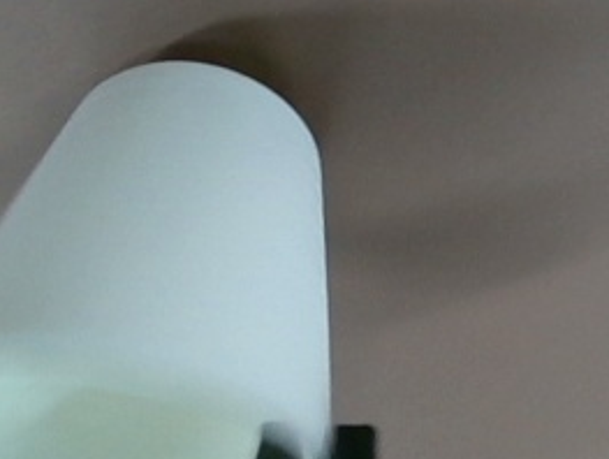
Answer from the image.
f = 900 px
(1) Does pixel column 582, row 86 appear closer to the camera than pixel column 591, row 316 in this picture?
1. Yes 2. No
Solution: 1.
(2) Estimate the distance between the camera and the cup at column 149, row 258.
1. 5.4 cm 2. 24.1 cm 3. 8.9 cm 4. 14.6 cm
Solution: 4.
(3) Say whether pixel column 517, row 221 is located less than 30 cm from the camera that shot this.
1. Yes 2. No
Solution: 1.
(4) For this image, determine the depth of pixel column 47, row 409.
1. 9.7 cm 2. 32.5 cm 3. 59.2 cm 4. 17.8 cm
Solution: 4.
(5) What's the depth to pixel column 93, row 446?
1. 17.8 cm 2. 34.8 cm
Solution: 1.
